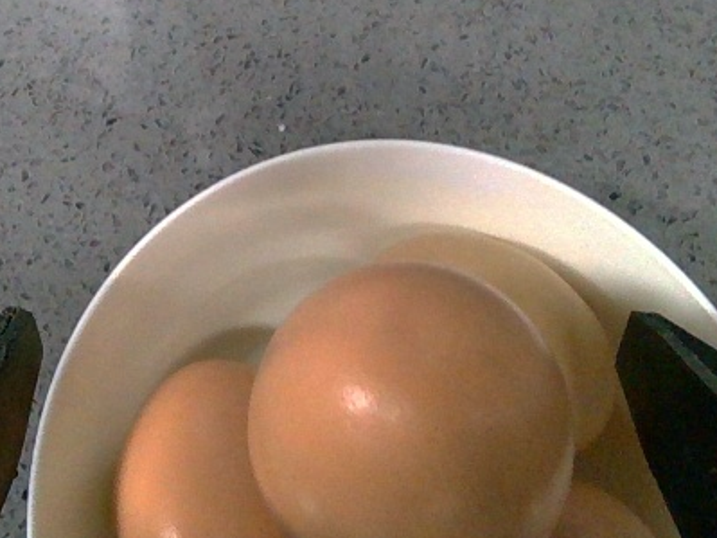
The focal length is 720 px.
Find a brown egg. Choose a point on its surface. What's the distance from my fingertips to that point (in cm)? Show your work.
Where the fingertips would meet: pixel (312, 331), depth ≈ 10.0 cm
Brown egg: pixel (412, 448), depth ≈ 7.8 cm
Ahead = object depth − fingertip depth = 7.8 − 10.0 = -2.2 cm
Right of the fingertips ≈ 0.9 cm
Down from the fingertips ≈ 0.8 cm
Straight-line distance = √(ahead² + right² + down²) = √((-2.2)² + 0.9² + 0.8²) = 2.5 cm
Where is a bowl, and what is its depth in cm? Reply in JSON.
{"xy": [205, 288], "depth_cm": 14.4}
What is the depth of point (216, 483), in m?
0.114
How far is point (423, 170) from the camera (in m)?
0.138
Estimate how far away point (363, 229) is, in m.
0.146
